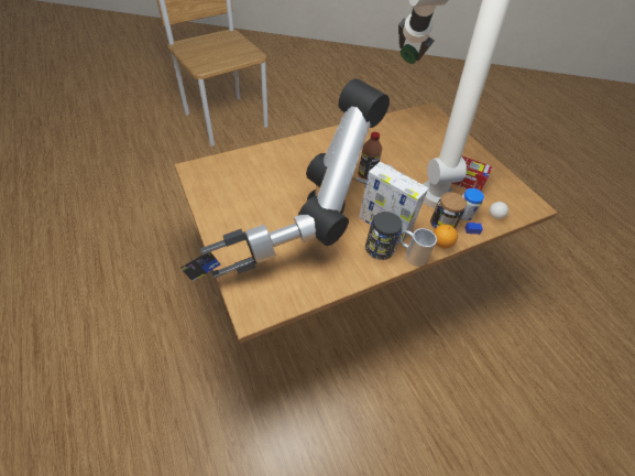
[INFO] the box near x=392, y=196 vs the spot at x=87, y=406 nearer: the box near x=392, y=196
[INFO] the bottle near x=370, y=155 farther than the jar near x=383, y=235 by: 22 centimetres
[INFO] depth reading for the spot at x=174, y=420: 138 centimetres
[INFO] farther from lens, the card near x=200, y=266 or the spot at x=402, y=349: the spot at x=402, y=349
[INFO] d(the jar near x=383, y=235, the bottle near x=370, y=155): 34 centimetres
[INFO] distant one of the spot at x=419, y=112, the spot at x=427, y=208: the spot at x=419, y=112
[INFO] the spot at x=446, y=203 observed depth: 115 centimetres
